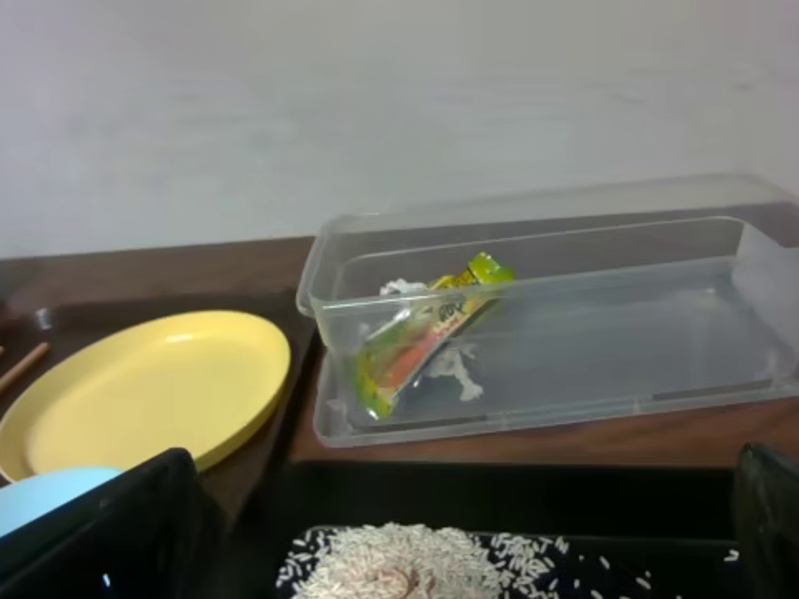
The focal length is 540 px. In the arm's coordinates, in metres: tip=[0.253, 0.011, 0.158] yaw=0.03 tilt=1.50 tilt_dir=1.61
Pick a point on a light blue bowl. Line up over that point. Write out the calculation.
Light blue bowl: at (20, 501)
Where the gripper would land: below the picture
Gap right in the picture ≈ -0.226 m
Gap up in the picture ≈ 0.112 m
Picture right, in the arm's axes = (cos(yaw), sin(yaw)) = (cos(0.03), sin(0.03)) = (1.000, 0.030)
Picture up, in the arm's axes = (-sin(yaw), cos(yaw)) = (-0.030, 1.000)
Move = gap right * picture right + gap up * picture up = -0.226 * (1.000, 0.030) + 0.112 * (-0.030, 1.000) = (-0.229, 0.105) m
Target = tip + move = (0.253, 0.011) + (-0.229, 0.105) = (0.024, 0.116) m
Length of the move = sqrt((-0.229)^2 + 0.105^2) = 0.252 m
Lined up before moving (within 0.02 m)? 0.252 >= 0.02, so no
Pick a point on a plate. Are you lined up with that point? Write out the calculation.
Plate: at (172, 385)
Where the gripper would land: below the picture
Gap right in the picture ≈ -0.228 m
Gap up in the picture ≈ 0.249 m
Picture right, in the arm's axes = (cos(yaw), sin(yaw)) = (cos(0.03), sin(0.03)) = (1.000, 0.030)
Picture up, in the arm's axes = (-sin(yaw), cos(yaw)) = (-0.030, 1.000)
Move = gap right * picture right + gap up * picture up = -0.228 * (1.000, 0.030) + 0.249 * (-0.030, 1.000) = (-0.235, 0.242) m
Target = tip + move = (0.253, 0.011) + (-0.235, 0.242) = (0.018, 0.253) m
Length of the move = sqrt((-0.235)^2 + 0.242^2) = 0.337 m
Lined up (within 0.02 m)? 0.337 >= 0.02, so no
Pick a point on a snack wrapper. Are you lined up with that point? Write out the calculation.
Snack wrapper: at (401, 346)
Where the gripper would land: below the picture
Gap right in the picture ≈ -0.046 m
Gap up in the picture ≈ 0.210 m
Picture right, in the arm's axes = (cos(yaw), sin(yaw)) = (cos(0.03), sin(0.03)) = (1.000, 0.030)
Picture up, in the arm's axes = (-sin(yaw), cos(yaw)) = (-0.030, 1.000)
Move = gap right * picture right + gap up * picture up = -0.046 * (1.000, 0.030) + 0.210 * (-0.030, 1.000) = (-0.052, 0.209) m
Target = tip + move = (0.253, 0.011) + (-0.052, 0.209) = (0.201, 0.220) m
Length of the move = sqrt((-0.052)^2 + 0.209^2) = 0.215 m
Lined up (within 0.02 m)? 0.215 >= 0.02, so no
